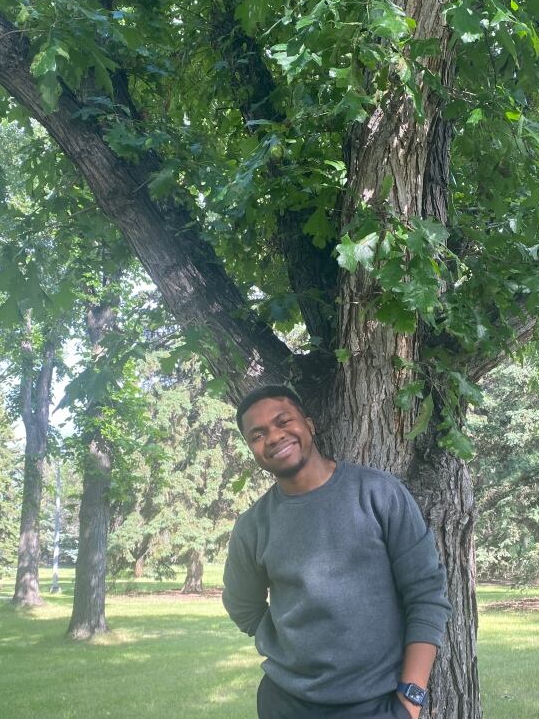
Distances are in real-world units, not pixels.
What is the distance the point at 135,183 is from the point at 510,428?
15871 millimetres

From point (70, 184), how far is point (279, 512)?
8.82ft

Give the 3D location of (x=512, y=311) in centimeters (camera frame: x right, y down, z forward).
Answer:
(98, -19, 311)

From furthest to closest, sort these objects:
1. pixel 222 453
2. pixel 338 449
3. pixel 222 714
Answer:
pixel 222 453
pixel 222 714
pixel 338 449

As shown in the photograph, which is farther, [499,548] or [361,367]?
[499,548]

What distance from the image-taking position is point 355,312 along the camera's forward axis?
2.88m

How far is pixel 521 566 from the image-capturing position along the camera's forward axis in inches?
672

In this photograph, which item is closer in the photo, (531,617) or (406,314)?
(406,314)

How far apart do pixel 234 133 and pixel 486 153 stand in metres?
1.38

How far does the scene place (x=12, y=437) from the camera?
47941mm

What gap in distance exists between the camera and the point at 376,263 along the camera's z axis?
2.59 metres

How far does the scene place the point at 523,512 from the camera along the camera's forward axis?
1759cm

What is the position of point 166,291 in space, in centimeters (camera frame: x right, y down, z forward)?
(-45, -29, 342)

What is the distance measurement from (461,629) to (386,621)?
83 cm

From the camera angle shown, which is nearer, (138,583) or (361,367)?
(361,367)

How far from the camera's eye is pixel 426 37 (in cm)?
277

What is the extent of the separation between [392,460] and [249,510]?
2.01ft

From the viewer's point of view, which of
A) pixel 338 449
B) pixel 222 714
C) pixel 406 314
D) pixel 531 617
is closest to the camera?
pixel 406 314

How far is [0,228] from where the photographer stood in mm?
4337

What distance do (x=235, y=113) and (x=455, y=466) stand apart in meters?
2.26

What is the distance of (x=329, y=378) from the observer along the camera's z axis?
3213mm

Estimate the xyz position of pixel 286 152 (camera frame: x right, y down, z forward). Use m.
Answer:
(0.07, -0.85, 3.25)

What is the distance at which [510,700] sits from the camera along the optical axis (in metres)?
7.74
